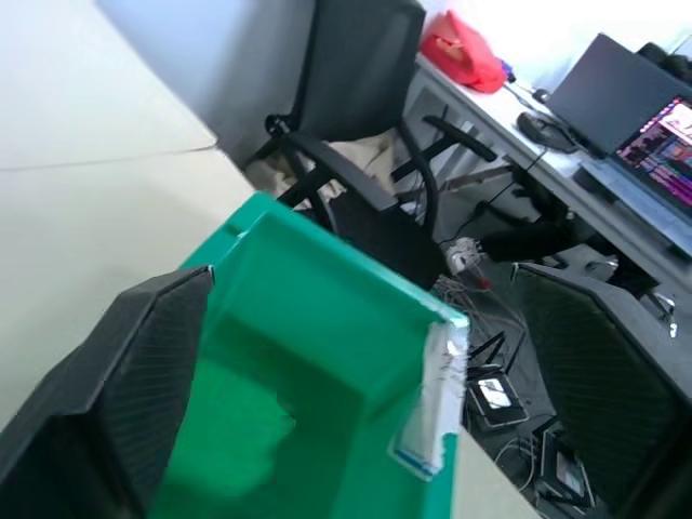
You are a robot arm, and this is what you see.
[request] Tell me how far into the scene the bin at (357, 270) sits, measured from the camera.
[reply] 252 mm.
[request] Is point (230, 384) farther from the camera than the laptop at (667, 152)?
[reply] No.
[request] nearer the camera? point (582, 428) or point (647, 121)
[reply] Point (582, 428).
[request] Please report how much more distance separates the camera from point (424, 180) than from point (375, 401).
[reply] 841 mm.
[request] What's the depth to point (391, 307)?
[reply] 259 mm.
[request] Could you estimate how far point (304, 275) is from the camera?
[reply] 262 mm.
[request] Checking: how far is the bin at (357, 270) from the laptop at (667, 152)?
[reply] 1272 mm.
